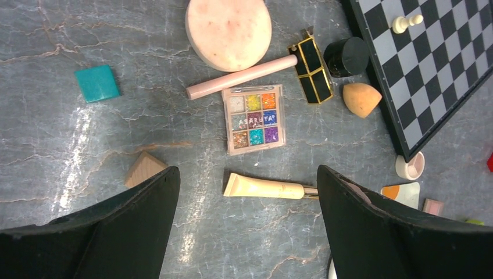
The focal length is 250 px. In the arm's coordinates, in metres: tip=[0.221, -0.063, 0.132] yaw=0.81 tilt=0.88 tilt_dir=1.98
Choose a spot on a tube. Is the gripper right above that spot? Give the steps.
Tube: at (265, 188)
Spot straight below the gripper: (197, 149)
Offset right in the picture ≈ 0.073 m
Offset up in the picture ≈ -0.048 m
Picture right, in the arm's axes = (cos(yaw), sin(yaw)) = (cos(0.81), sin(0.81)) = (0.689, 0.724)
Picture up, in the arm's axes = (-sin(yaw), cos(yaw)) = (-0.724, 0.689)
Move = offset right × picture right + offset up × picture up = 0.073 × (0.689, 0.724) + (-0.048) × (-0.724, 0.689) = (0.085, 0.020) m
Target = tip + move = (0.221, -0.063) + (0.085, 0.020) = (0.306, -0.043) m
Distance to move = √(0.085² + 0.020²) = 0.087 m
Lined up (within 0.02 m)? 0.087 ≥ 0.02, so no
